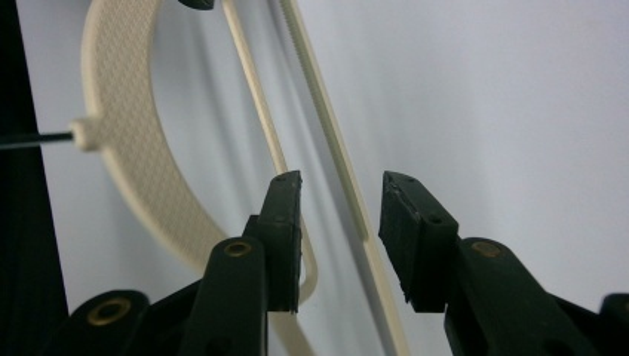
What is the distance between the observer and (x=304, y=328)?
18.8 centimetres

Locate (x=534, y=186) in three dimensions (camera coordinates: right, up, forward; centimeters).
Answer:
(14.1, -0.5, 20.4)

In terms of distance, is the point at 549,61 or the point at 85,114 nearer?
the point at 85,114

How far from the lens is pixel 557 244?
0.667ft

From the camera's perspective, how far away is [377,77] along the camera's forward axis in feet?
0.650

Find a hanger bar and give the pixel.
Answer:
(327, 126)

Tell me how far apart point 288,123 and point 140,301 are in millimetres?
145

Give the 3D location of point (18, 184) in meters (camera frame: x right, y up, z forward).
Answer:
(-0.168, -0.004, 0.182)

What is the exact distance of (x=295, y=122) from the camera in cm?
19.3

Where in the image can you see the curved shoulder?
(126,126)

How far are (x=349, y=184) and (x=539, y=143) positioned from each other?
0.418ft

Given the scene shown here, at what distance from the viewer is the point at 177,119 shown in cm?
18.8

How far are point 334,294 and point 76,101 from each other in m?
0.187

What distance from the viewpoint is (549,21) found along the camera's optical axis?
8.30 inches

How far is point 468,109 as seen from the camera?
0.203 meters

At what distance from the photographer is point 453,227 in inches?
2.88

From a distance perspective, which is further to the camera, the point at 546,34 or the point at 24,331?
the point at 546,34

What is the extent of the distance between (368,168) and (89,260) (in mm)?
169
